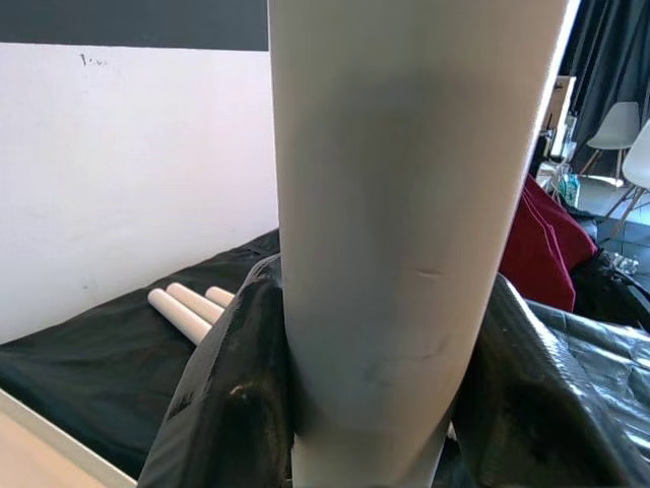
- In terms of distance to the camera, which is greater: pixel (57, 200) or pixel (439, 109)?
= pixel (57, 200)
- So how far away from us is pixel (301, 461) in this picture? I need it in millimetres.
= 78
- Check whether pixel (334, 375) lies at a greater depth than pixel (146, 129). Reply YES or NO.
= NO
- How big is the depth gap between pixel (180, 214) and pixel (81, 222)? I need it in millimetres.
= 164
